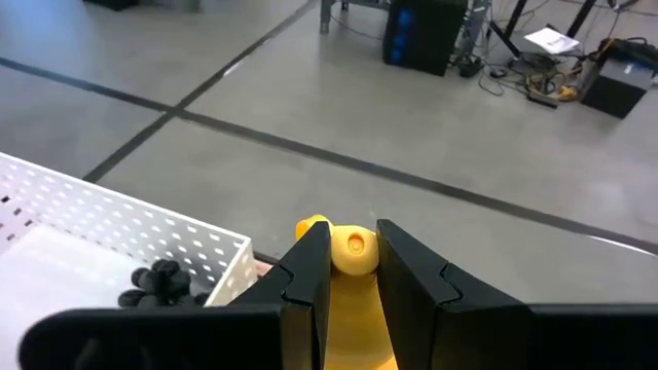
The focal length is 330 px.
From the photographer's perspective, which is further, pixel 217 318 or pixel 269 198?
pixel 269 198

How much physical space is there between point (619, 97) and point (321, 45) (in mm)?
2112

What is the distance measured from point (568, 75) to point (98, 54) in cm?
344.9

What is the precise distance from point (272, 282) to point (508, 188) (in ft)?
6.253

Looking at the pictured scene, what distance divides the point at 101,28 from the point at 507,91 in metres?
3.146

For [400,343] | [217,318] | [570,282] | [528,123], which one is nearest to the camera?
[217,318]

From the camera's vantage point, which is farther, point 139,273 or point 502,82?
point 502,82

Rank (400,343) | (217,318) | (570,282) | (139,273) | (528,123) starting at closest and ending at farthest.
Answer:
(217,318), (400,343), (139,273), (570,282), (528,123)

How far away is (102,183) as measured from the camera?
1.561 metres

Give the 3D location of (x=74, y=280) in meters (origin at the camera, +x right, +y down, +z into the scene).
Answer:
(-0.254, 0.098, 0.333)

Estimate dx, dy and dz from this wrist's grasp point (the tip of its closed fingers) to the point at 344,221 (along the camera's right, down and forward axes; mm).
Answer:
(69, 156, 1392)

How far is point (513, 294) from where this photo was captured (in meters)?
1.313

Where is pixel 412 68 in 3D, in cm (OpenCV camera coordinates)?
(63.4, -84.4, 247.0)

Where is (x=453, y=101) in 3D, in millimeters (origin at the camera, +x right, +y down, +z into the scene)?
(854, -547, 2246)

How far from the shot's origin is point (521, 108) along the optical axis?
88.25 inches

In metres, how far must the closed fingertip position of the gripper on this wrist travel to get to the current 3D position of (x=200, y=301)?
0.216

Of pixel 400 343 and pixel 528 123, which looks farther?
pixel 528 123

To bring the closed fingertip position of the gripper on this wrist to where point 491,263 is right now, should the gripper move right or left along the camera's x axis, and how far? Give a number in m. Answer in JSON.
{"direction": "right", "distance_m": 0.687}

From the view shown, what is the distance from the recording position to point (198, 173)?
1638mm

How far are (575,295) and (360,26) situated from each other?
253.9cm

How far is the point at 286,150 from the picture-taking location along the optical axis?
1.792 metres

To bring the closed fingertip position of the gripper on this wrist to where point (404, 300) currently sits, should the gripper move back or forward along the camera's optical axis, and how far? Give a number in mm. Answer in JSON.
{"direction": "back", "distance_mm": 33}

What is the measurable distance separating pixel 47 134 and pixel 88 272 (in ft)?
6.300

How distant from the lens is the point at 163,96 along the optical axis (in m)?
2.056

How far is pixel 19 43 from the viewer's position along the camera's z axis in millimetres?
2377

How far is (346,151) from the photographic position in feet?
5.986

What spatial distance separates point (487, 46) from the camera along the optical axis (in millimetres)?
2713
